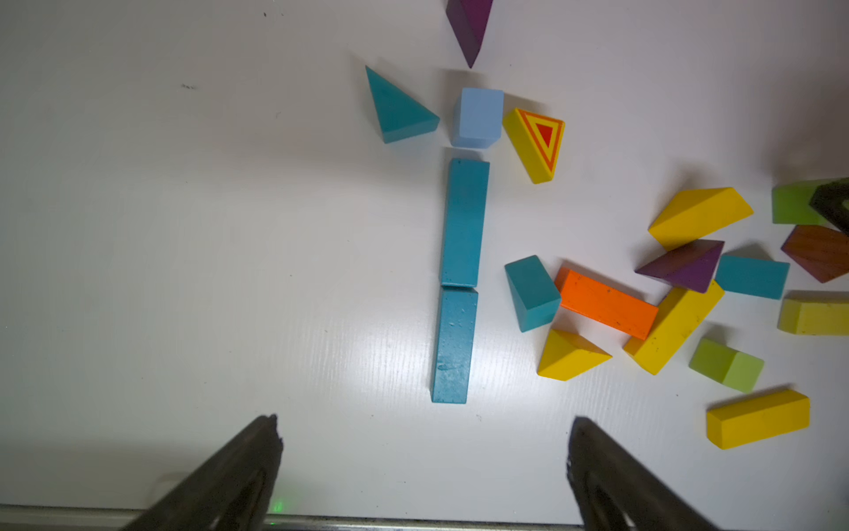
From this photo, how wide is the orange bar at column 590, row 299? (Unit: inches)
Approximately 1.1 inches.
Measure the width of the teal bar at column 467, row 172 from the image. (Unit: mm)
Approximately 29 millimetres.
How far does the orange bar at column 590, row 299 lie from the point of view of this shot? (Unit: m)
Approximately 0.243 metres.
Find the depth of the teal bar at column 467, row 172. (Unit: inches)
Approximately 8.7 inches.
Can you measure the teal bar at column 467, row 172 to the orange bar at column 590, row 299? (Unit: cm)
Approximately 14.1 centimetres.
